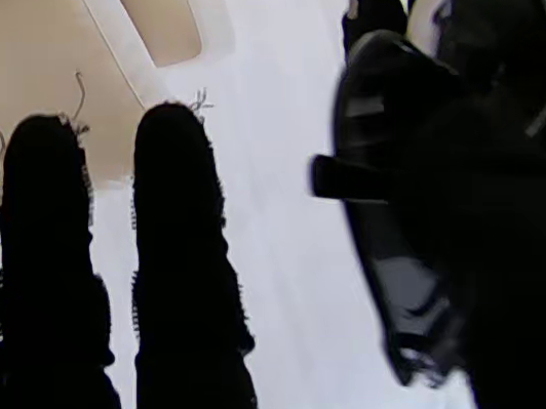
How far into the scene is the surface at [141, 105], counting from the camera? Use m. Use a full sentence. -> Along the camera's viewing axis, the surface at [141, 105] is 0.490 m out.
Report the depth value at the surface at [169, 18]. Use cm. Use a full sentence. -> From the lens, the surface at [169, 18] is about 52.1 cm away.
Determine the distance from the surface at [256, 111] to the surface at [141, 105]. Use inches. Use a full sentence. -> The direct distance between the surface at [256, 111] and the surface at [141, 105] works out to 5.8 in.
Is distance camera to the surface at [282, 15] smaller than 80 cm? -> Yes.
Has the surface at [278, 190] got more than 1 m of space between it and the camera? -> No.
